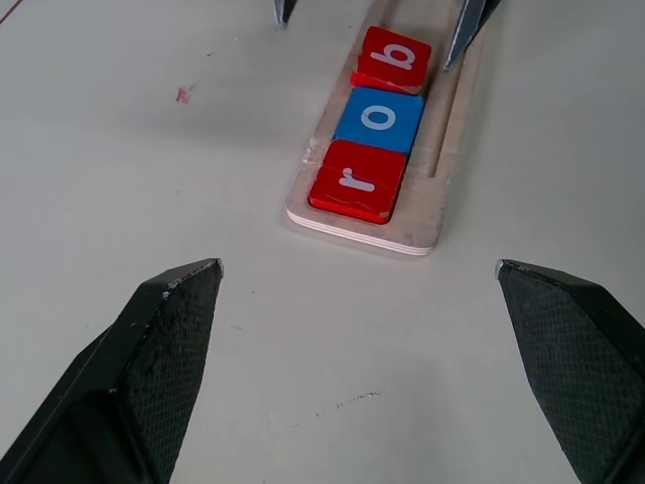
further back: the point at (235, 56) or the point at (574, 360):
point at (235, 56)
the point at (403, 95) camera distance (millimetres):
167
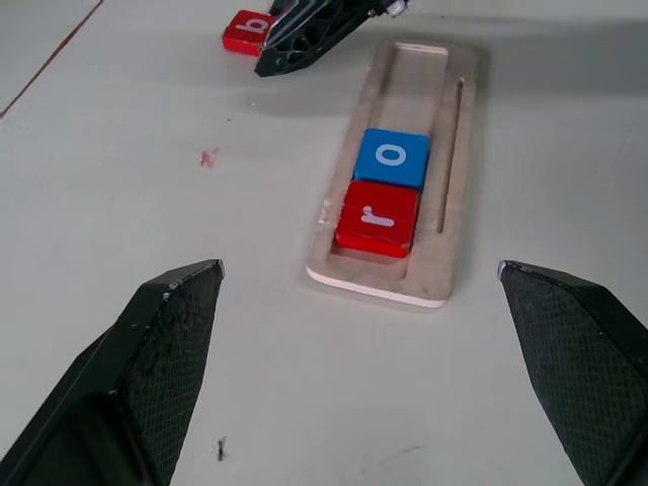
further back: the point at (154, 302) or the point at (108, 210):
point at (108, 210)
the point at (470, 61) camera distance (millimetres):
224
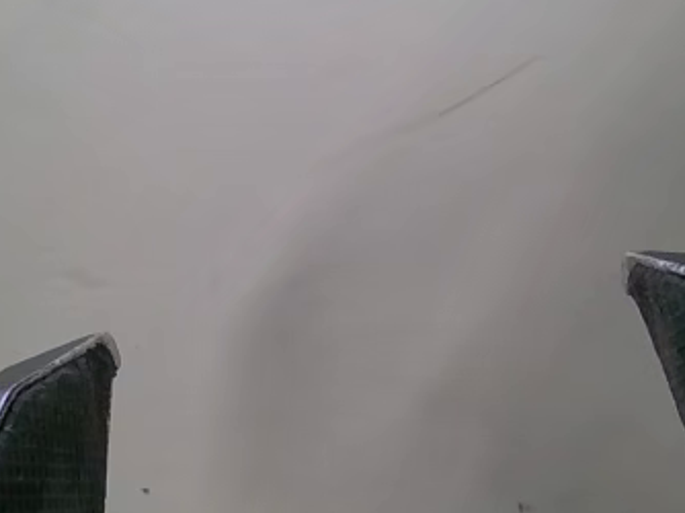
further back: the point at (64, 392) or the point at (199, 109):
point at (199, 109)
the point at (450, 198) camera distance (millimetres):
137
